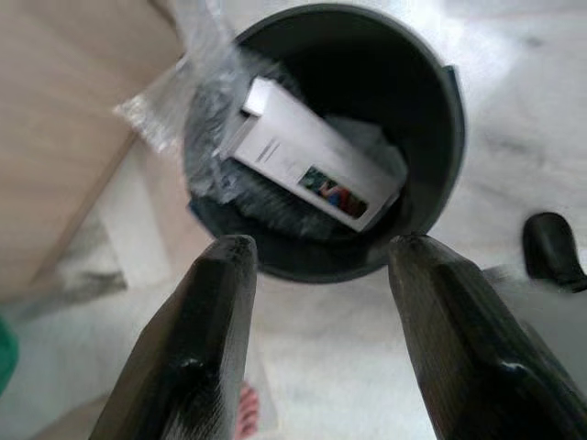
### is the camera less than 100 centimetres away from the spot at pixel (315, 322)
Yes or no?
Yes

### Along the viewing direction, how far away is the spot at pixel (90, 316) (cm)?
About 80.6 centimetres

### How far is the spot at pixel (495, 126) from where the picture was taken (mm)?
About 598 millimetres

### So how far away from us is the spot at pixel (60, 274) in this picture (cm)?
About 81.6 centimetres

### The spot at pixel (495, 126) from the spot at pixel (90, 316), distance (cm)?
About 87.6 centimetres

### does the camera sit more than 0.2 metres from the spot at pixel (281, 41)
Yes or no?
Yes

